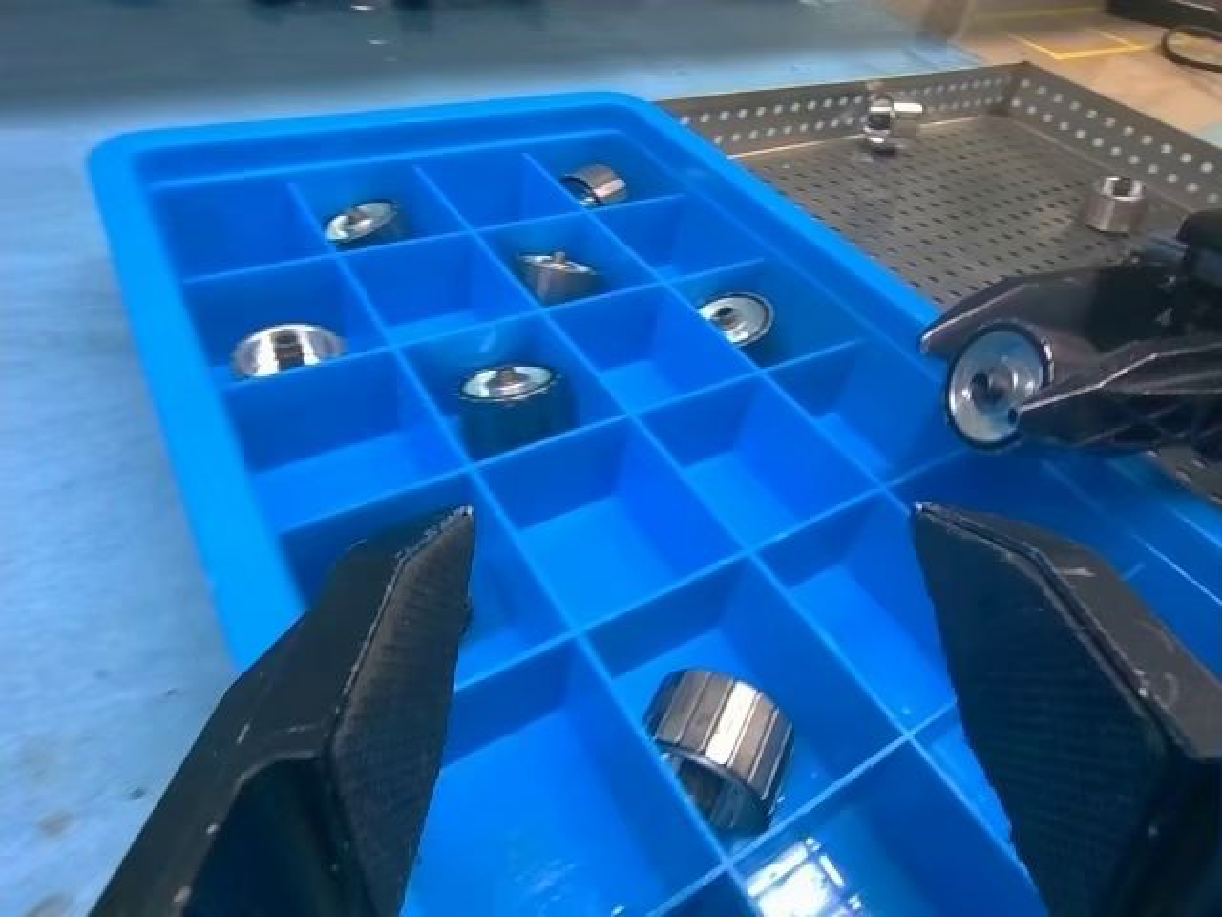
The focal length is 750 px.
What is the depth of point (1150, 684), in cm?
6.1
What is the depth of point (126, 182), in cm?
24.6
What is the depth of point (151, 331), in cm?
19.8
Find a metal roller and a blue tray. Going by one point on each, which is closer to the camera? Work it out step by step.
Metal roller: at (722, 736), depth ≈ 16.2 cm
Blue tray: at (715, 520), depth ≈ 20.3 cm
Compare the depths: 16.2 < 20.3
Closer to the camera: metal roller
